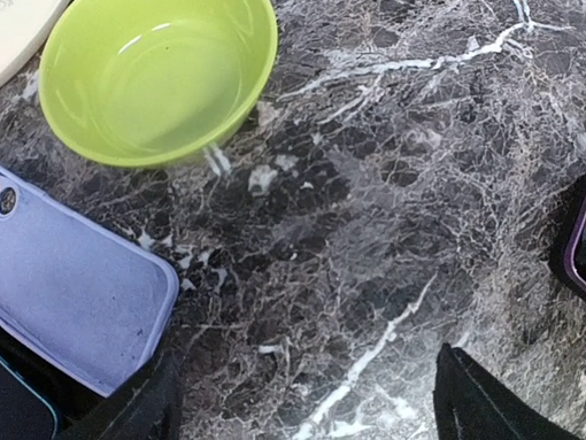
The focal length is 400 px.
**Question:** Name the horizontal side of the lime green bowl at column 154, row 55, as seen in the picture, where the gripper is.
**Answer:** right

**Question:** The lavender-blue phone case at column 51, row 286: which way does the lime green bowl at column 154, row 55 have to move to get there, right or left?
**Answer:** left

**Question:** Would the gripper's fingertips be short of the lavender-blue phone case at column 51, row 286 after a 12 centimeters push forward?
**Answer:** Nope.

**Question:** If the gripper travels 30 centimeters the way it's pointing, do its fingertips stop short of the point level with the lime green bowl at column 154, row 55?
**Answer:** Nope.

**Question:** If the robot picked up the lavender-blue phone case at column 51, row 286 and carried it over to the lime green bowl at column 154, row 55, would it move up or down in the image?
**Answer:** up

